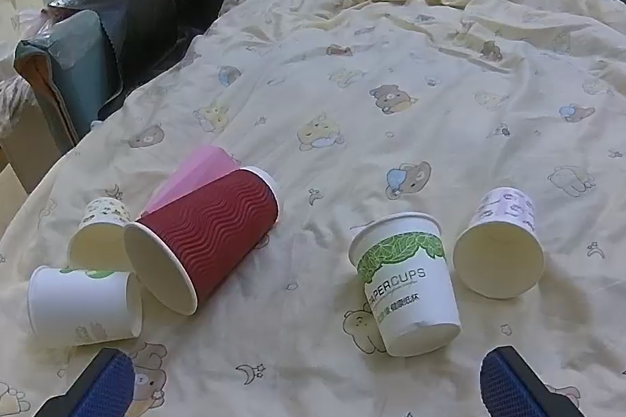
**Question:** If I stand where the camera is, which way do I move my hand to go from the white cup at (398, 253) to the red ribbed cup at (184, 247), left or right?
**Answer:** left

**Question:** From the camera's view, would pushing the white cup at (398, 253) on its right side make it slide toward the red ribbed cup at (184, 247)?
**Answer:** yes

